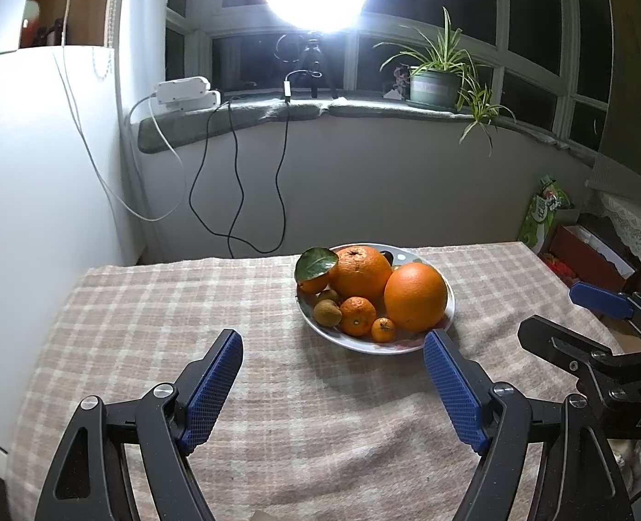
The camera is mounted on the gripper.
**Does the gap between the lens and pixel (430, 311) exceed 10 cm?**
Yes.

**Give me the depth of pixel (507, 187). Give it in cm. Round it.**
Around 73 cm.

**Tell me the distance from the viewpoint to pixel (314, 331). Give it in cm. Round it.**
Around 30 cm.

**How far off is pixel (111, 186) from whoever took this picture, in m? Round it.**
Around 0.49 m.

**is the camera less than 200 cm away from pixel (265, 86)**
Yes.

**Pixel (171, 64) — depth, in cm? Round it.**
Around 89 cm.

